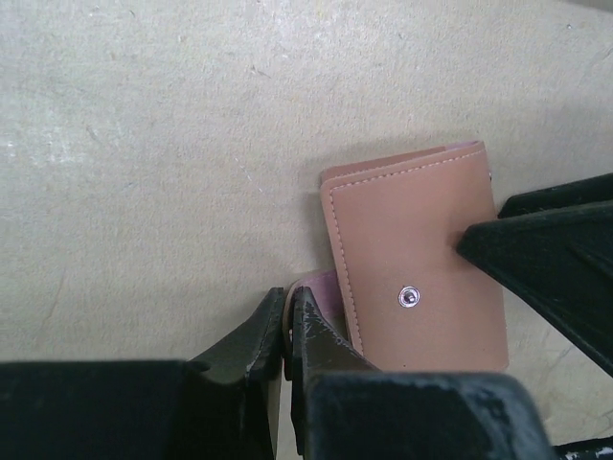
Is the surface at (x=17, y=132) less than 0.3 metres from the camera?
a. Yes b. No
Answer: a.
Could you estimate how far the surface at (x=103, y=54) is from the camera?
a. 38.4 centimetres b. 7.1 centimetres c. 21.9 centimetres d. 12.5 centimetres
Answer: d.
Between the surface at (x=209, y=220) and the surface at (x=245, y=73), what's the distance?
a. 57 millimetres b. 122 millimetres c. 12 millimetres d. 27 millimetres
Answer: a.
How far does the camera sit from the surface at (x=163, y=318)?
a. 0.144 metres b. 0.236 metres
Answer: a.
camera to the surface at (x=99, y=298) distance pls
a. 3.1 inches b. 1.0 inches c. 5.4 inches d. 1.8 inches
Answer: c.
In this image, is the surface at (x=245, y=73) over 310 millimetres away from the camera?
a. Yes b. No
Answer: b.
